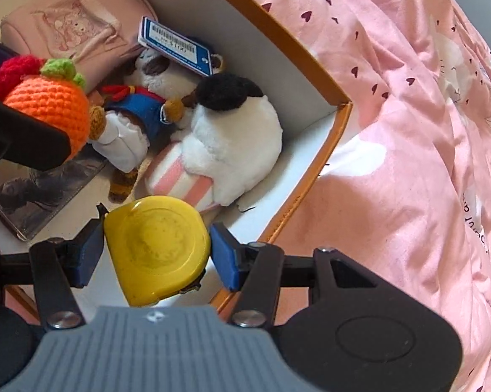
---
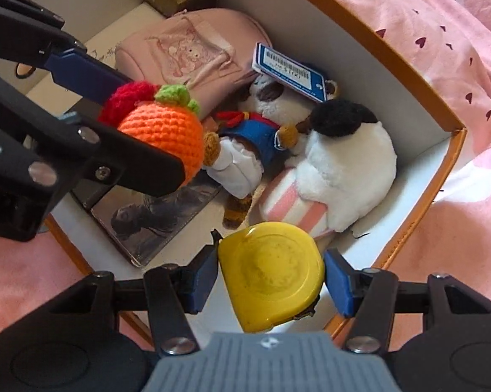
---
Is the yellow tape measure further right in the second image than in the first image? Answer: Yes
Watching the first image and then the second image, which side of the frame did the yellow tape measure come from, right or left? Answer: Left
